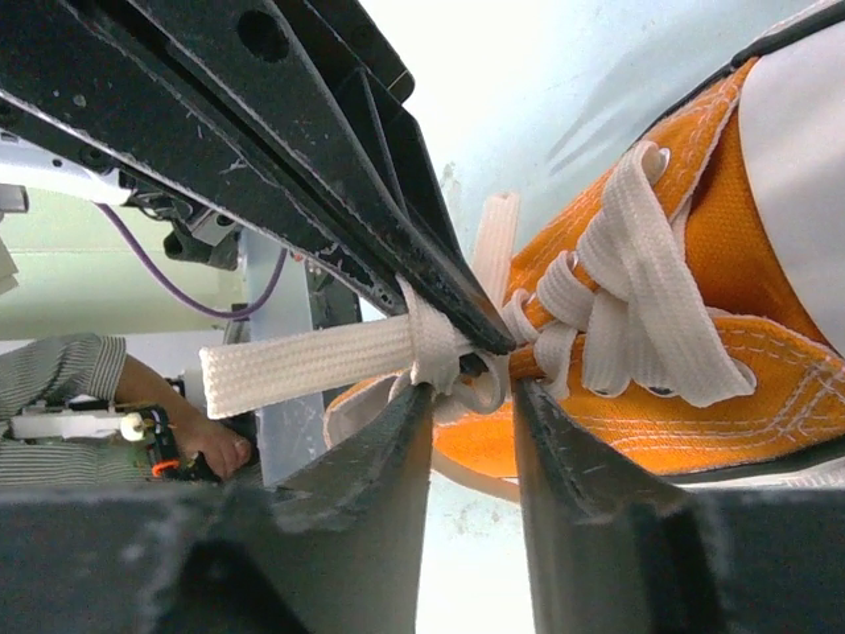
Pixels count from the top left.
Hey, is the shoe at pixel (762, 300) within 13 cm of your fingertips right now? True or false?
True

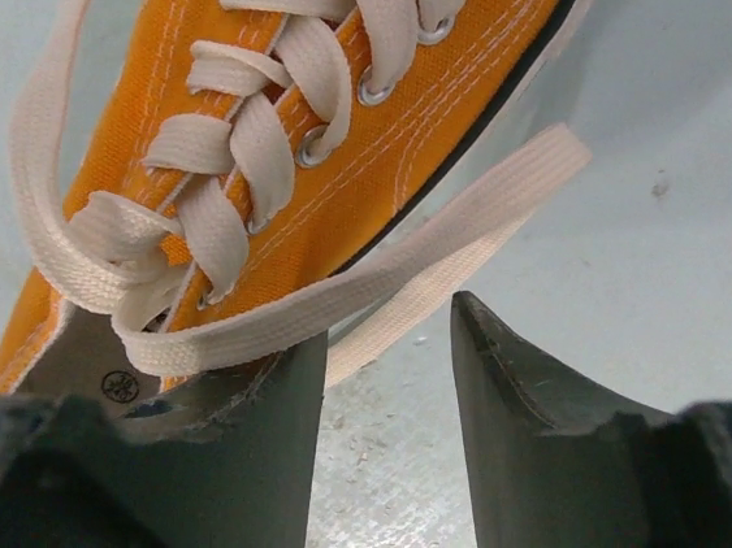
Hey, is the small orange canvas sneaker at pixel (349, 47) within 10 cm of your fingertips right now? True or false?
True

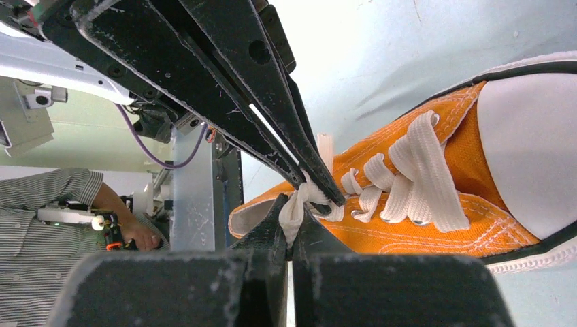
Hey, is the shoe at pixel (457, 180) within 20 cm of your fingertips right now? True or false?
True

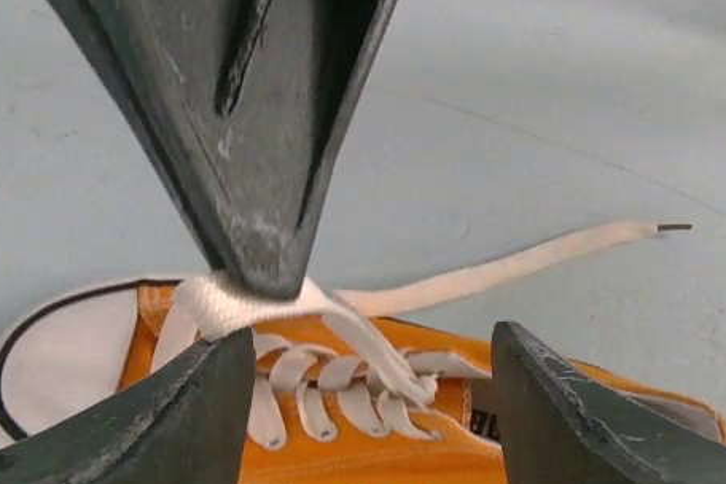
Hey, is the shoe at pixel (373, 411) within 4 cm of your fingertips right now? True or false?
False

